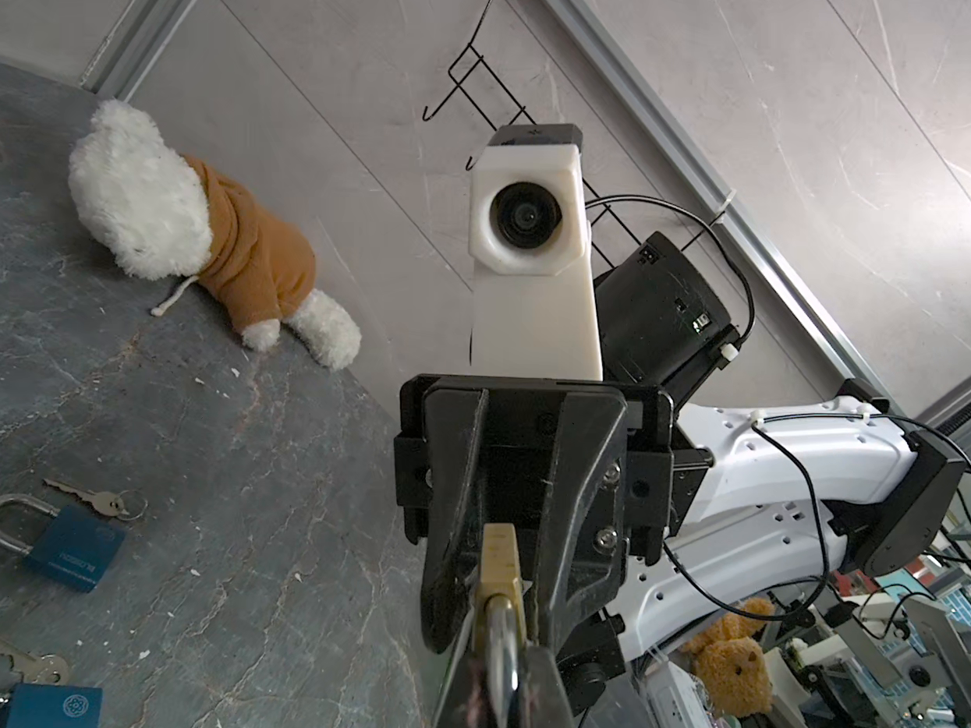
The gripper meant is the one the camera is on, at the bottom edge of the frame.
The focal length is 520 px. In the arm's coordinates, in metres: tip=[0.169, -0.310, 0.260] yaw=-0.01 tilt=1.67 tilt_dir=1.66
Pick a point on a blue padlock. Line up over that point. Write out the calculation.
Blue padlock: at (74, 549)
Going straight down, the gripper lands: below the image
Offset right in the image ≈ -0.106 m
Offset up in the image ≈ 0.171 m
Image right, in the arm's axes = (cos(yaw), sin(yaw)) = (cos(-0.01), sin(-0.01)) = (1.000, -0.010)
Image up, in the arm's axes = (-sin(yaw), cos(yaw)) = (0.010, 1.000)
Move = offset right × image right + offset up × image up = -0.106 × (1.000, -0.010) + 0.171 × (0.010, 1.000) = (-0.104, 0.172) m
Goal = tip + move = (0.169, -0.310) + (-0.104, 0.172) = (0.065, -0.138) m
Length of the move = √((-0.104)² + 0.172²) = 0.201 m
Lined up to begin with (within 0.02 m)? 0.201 ≥ 0.02, so no
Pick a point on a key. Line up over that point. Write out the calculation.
Key: at (43, 670)
Going straight down, the gripper lands: below the image
Offset right in the image ≈ -0.075 m
Offset up in the image ≈ 0.127 m
Image right, in the arm's axes = (cos(yaw), sin(yaw)) = (cos(-0.01), sin(-0.01)) = (1.000, -0.010)
Image up, in the arm's axes = (-sin(yaw), cos(yaw)) = (0.010, 1.000)
Move = offset right × image right + offset up × image up = -0.075 × (1.000, -0.010) + 0.127 × (0.010, 1.000) = (-0.074, 0.128) m
Goal = tip + move = (0.169, -0.310) + (-0.074, 0.128) = (0.095, -0.182) m
Length of the move = √((-0.074)² + 0.128²) = 0.148 m
Lined up to begin with (within 0.02 m)? 0.148 ≥ 0.02, so no
